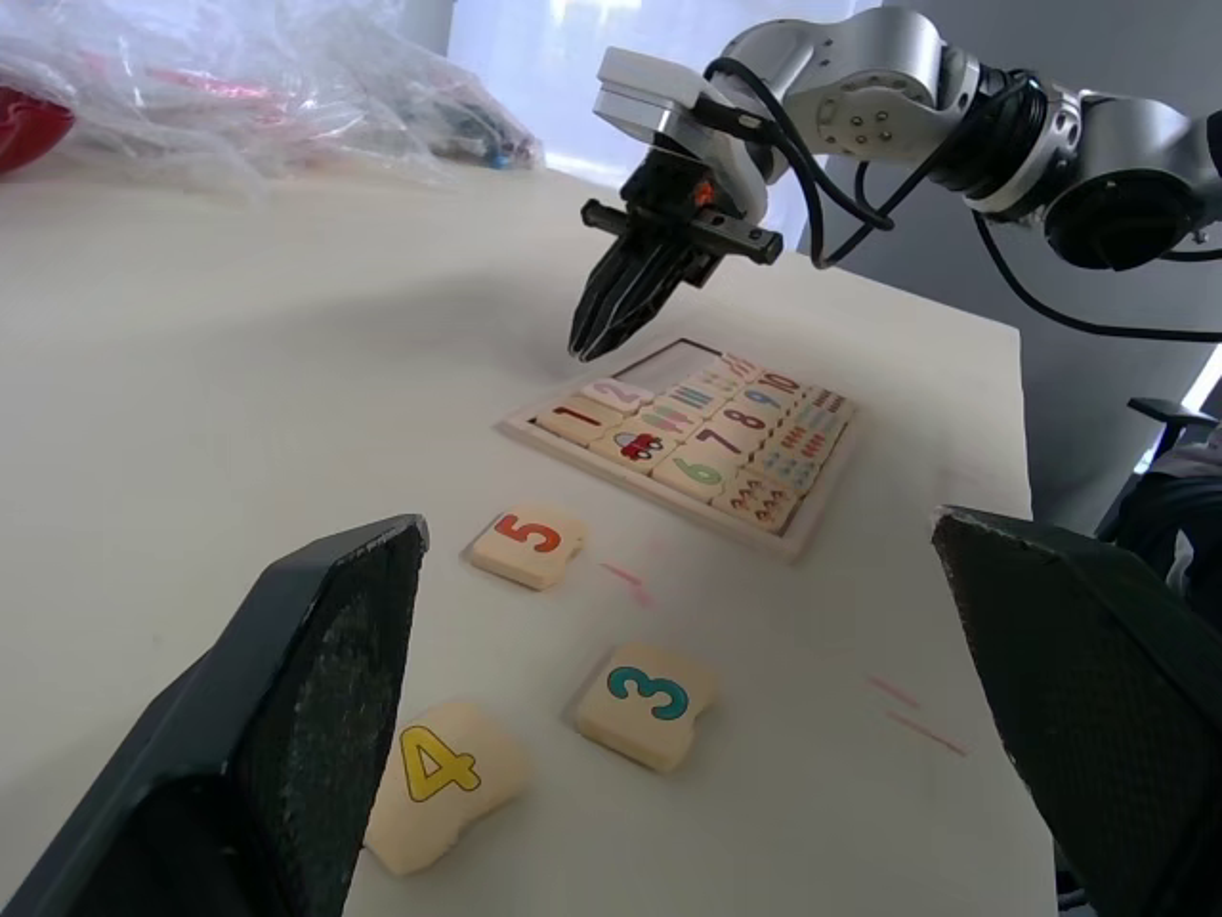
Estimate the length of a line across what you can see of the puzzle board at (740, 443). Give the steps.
True span: about 12.8 cm
Endpoints: (591, 375), (834, 487)
Span in the image = sqrt((834 - 591)^2 + (487 - 375)^2) = 268 px
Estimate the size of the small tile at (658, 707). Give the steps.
True span: about 2.7 cm
Endpoints: (596, 678), (694, 725)
Span in the image = sqrt((694 - 596)^2 + (725 - 678)^2) = 109 px
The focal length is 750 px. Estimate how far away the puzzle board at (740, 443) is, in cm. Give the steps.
Depth = focal length * true span / span in the image = 750 * 12.8 / 268 = 35.8 cm
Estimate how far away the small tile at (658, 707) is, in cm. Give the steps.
Depth = focal length * true span / span in the image = 750 * 2.7 / 109 = 18.6 cm
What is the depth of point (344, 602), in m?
0.075
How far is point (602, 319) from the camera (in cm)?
35.3
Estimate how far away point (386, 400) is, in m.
0.300
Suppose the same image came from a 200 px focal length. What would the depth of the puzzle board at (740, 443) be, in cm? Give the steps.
Depth = focal length * true span / span in the image = 200 * 12.8 / 268 = 9.6 cm
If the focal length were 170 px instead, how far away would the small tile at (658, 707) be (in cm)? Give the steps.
Depth = focal length * true span / span in the image = 170 * 2.7 / 109 = 4.2 cm
